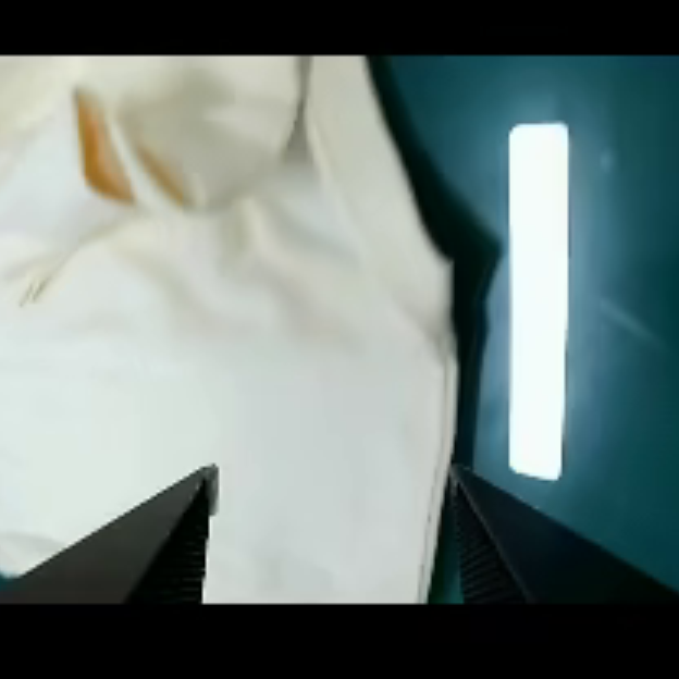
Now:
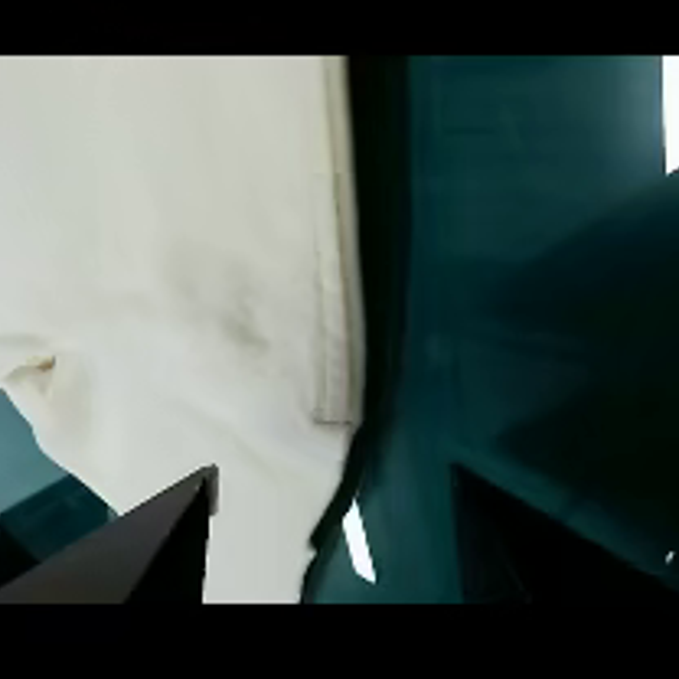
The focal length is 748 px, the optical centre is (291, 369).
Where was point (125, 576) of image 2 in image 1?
on the gripper
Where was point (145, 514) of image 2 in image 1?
on the gripper
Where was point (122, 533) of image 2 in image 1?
on the gripper
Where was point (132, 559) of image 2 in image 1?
on the gripper
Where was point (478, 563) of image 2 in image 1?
on the gripper
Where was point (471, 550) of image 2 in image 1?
on the gripper
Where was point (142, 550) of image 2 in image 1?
on the gripper
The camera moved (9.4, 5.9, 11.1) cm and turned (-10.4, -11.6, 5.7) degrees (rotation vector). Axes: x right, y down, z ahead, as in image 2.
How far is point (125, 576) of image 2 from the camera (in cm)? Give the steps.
Match in image 1: it moves with the camera, so can't triangulate
Estimated depth ~ 10.8 cm
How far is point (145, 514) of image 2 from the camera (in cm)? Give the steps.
Match in image 1: it moves with the camera, so can't triangulate
Estimated depth ~ 13.2 cm
